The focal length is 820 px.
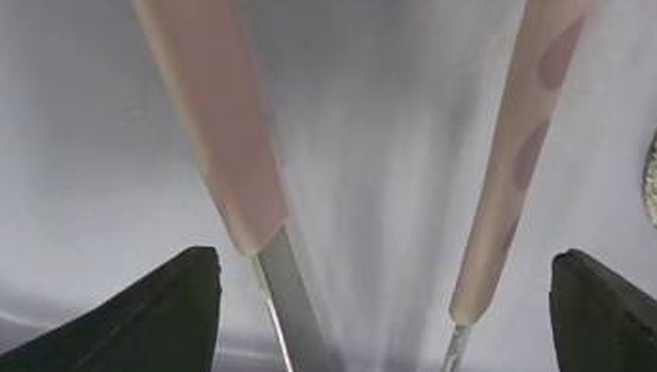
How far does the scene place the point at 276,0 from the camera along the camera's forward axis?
0.150 meters

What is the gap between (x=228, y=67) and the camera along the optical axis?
0.132 m

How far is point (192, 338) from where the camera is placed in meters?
0.132

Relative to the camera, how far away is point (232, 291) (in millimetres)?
189

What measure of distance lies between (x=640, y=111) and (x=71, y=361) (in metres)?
0.125

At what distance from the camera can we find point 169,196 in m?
0.173

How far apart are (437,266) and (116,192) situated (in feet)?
0.238

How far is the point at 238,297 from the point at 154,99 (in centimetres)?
5.3

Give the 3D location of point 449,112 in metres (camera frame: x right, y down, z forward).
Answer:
(0.025, -0.015, 0.166)

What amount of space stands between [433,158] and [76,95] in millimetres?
72

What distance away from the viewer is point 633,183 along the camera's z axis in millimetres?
179

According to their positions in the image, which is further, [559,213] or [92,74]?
[559,213]

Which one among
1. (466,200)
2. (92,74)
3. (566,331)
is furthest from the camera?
(466,200)

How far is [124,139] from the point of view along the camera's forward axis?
0.540 feet

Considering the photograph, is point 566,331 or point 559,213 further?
point 559,213

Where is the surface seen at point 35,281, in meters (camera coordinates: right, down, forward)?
(-0.063, 0.021, 0.183)

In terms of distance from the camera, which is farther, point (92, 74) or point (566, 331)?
point (92, 74)

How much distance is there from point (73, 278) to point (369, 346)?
7.1 cm

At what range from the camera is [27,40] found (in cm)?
15.1

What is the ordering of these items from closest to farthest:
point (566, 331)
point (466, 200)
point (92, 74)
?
point (566, 331) → point (92, 74) → point (466, 200)

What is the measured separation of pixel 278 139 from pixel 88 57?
39mm

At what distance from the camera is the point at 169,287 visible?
4.77 inches

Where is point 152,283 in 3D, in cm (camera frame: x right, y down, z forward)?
(-2.6, 1.4, 12.3)
